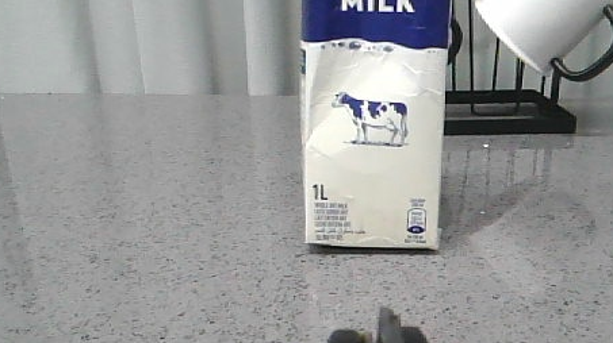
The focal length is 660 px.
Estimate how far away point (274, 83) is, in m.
0.75
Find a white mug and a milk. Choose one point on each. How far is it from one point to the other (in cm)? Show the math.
White mug: pixel (548, 4), depth ≈ 52.8 cm
Milk: pixel (375, 87), depth ≈ 33.2 cm
Offset across the image ≈ 17.2 cm
Depth offset = 52.8 - 33.2 = 19.6 cm
Total distance = √(offset across the image² + depth offset²) = √(17.2² + 19.6²) = 26.1 cm
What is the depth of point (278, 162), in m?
0.53
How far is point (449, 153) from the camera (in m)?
0.55
